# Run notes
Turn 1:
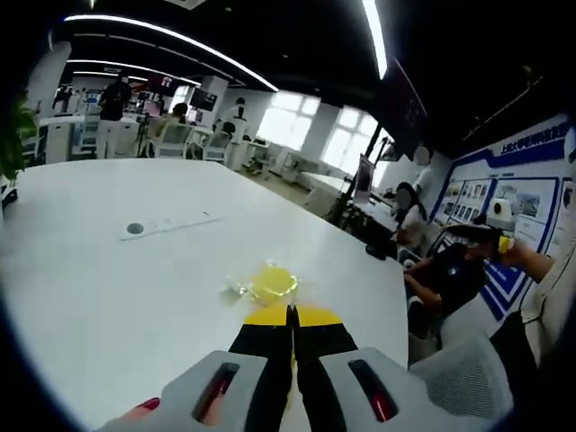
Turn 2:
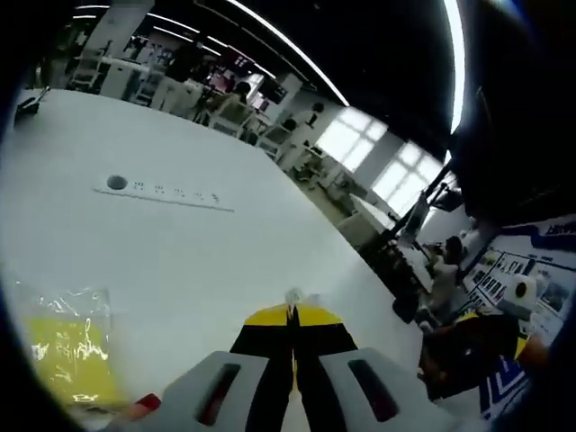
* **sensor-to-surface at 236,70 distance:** 236 centimeters
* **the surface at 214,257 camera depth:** 27 centimeters
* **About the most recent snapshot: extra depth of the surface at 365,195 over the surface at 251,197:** 406 centimeters
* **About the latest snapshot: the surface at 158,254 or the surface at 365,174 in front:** The surface at 158,254
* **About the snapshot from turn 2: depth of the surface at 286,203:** 62 centimeters
